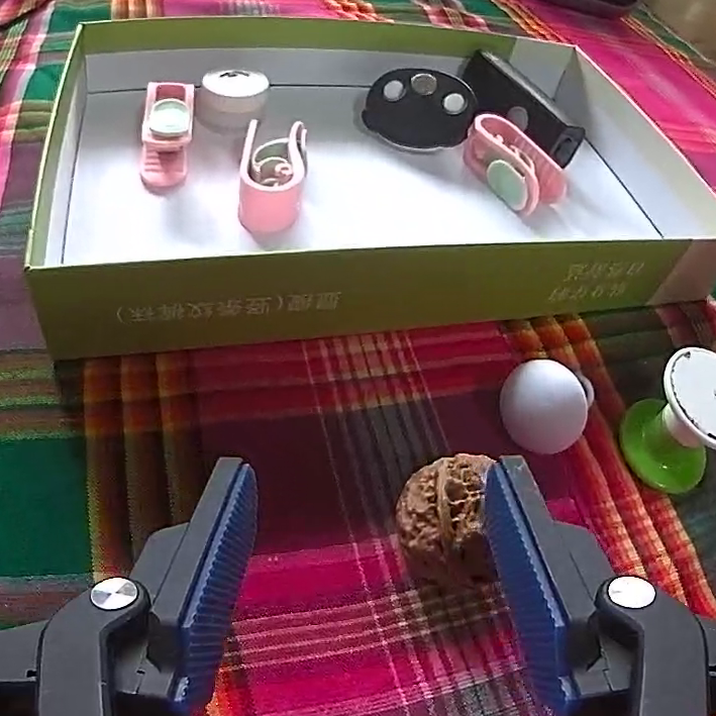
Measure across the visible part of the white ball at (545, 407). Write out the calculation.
Real size ≈ 2.5 cm
Opposite edges: (501, 389), (586, 425)
Apparent size = √((586 − 501)² + (425 − 389)²) = 92 px
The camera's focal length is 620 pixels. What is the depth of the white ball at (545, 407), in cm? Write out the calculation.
Depth = focal length × real size / apparent size = 620 × 2.5 / 92 = 16.8 cm
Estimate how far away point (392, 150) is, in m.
0.250
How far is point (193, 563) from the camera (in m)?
0.085
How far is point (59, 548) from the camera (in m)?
0.127
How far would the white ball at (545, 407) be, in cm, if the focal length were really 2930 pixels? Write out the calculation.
Depth = focal length × real size / apparent size = 2930 × 2.5 / 92 = 79.6 cm
